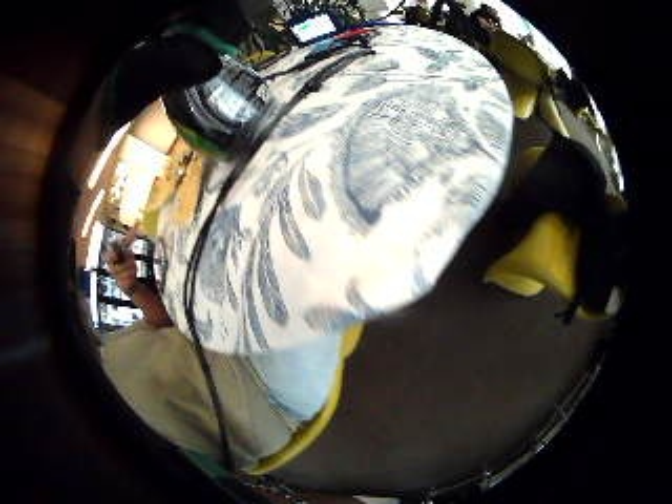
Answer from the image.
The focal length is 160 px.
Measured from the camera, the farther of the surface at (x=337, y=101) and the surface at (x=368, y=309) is the surface at (x=337, y=101).
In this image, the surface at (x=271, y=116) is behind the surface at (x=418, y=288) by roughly 7 centimetres.
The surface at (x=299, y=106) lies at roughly 12 centimetres from the camera.
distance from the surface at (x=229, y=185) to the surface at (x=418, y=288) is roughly 17 centimetres
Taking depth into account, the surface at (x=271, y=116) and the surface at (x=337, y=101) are 8 centimetres apart.
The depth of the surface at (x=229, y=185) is 13 centimetres.
